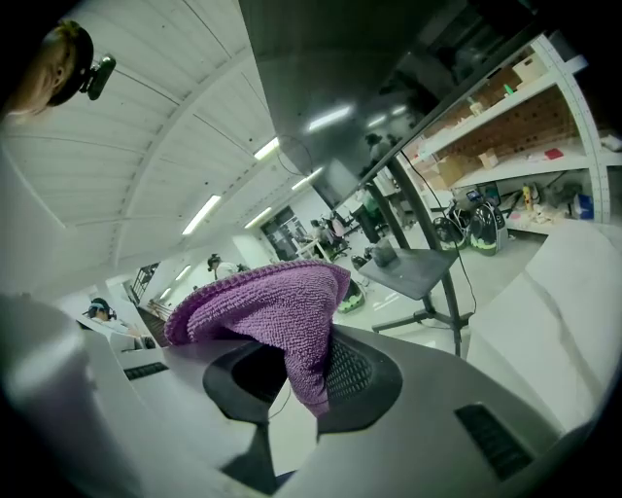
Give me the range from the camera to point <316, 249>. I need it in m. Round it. around 4.01 meters
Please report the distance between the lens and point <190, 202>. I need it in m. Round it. around 2.61 meters
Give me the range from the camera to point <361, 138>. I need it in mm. around 365 millimeters
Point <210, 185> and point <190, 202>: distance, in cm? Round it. around 61 centimeters
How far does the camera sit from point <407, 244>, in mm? around 712 millimeters
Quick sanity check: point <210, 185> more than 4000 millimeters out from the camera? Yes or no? no
